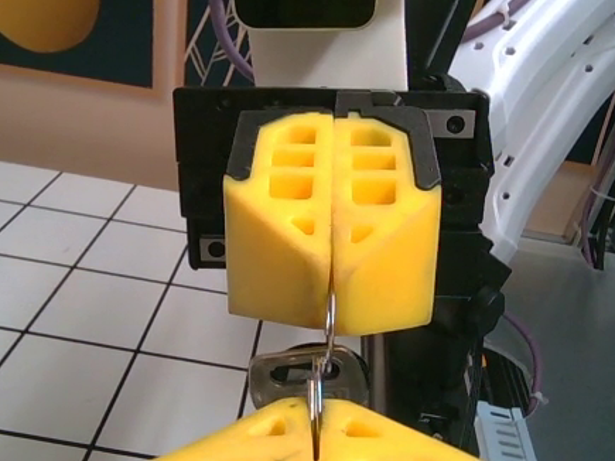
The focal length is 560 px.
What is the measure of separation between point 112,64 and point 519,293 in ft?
1.917

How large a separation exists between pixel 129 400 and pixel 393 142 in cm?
37.4

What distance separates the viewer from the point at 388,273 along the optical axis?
0.113m

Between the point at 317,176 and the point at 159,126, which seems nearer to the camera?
the point at 317,176

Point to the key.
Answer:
(294, 376)

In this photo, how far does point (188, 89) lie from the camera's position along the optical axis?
0.168 metres

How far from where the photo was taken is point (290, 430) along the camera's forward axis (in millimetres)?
80

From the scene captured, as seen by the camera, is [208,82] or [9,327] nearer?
[9,327]

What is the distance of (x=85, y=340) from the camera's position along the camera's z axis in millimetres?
486

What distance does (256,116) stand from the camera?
151mm

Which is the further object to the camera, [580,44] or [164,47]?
[164,47]

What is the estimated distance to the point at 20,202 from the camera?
2.148ft

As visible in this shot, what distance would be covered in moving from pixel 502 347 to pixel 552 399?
0.071 metres

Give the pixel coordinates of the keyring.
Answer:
(328,334)

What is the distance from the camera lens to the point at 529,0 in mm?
346

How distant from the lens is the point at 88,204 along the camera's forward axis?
0.675 meters

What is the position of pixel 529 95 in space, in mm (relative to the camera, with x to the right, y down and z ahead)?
(138, -84, 347)

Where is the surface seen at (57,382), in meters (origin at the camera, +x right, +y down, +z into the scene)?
(-0.200, 0.121, 0.443)

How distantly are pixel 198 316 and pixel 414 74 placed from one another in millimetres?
355
